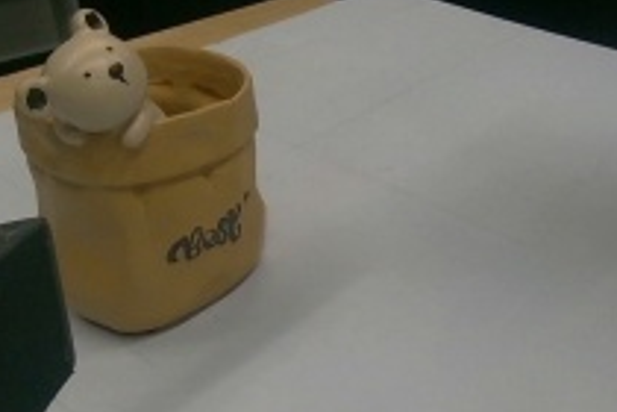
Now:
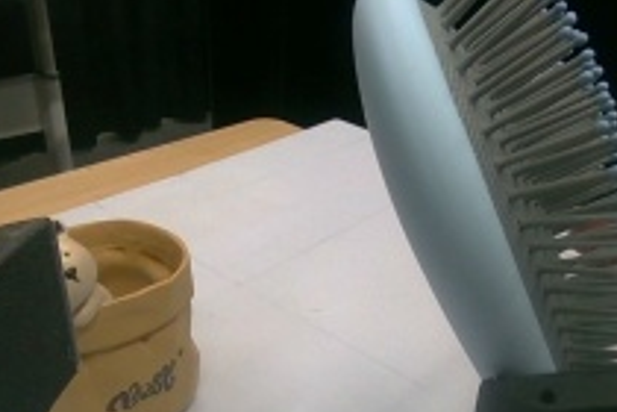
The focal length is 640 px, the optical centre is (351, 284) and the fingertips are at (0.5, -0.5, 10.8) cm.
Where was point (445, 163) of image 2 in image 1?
out of view
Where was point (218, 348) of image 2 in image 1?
[282, 210]
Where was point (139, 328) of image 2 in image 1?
[200, 156]
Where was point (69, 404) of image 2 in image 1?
[123, 251]
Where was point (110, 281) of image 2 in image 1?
[161, 104]
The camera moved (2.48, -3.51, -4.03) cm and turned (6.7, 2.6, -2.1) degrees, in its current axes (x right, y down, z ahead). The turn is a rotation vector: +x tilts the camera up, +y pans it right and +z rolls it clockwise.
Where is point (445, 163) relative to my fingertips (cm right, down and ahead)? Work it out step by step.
Match in image 1: out of view, so can't triangulate
Estimated depth: about 10.5 cm
Right of the camera = (x - centre x) * depth / focal length = (445 - 351) * 10.5 / 640 = 1.5 cm
Down from the camera = (y - centre y) * depth / focal length = (163 - 284) * 10.5 / 640 = -2.0 cm
Offset = (right, down, depth) - fingertips = (1.5, -2.0, 10.5) - (0.5, -0.5, 10.8) = (1.0, -1.5, -0.3) cm
Is that point where the fingertips would close? maybe
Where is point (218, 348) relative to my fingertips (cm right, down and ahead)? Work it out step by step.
Match in image 1: (282, 210)
Lens distortion: small
With the camera's turn undone = (282, 210) rotated by (-6.7, -2.6, 2.1) degrees = (254, 282)
Parallax in y = 282 - 348 = -66 px
Pixels from centre = 282 - 284 = -2 px
Depth = (focal length * move down - pixels from centre * move ahead) / parallax = (640 * (-3.51) - (-2) * (-4.03)) / (-66) = (-2246.4 - 8.06) / (-66) = -2254.46 / (-66) = 34.2 cm
Right of the camera = (x - centre x) * depth / focal length = (218 - 351) * 34.2 / 640 = -7.1 cm
Down from the camera = (y - centre y) * depth / focal length = (348 - 284) * 34.2 / 640 = 3.4 cm
Offset = (right, down, depth) - fingertips = (-7.1, 3.4, 34.2) - (0.5, -0.5, 10.8) = (-7.6, 3.9, 23.4) cm
Is that point where the fingertips would close? no
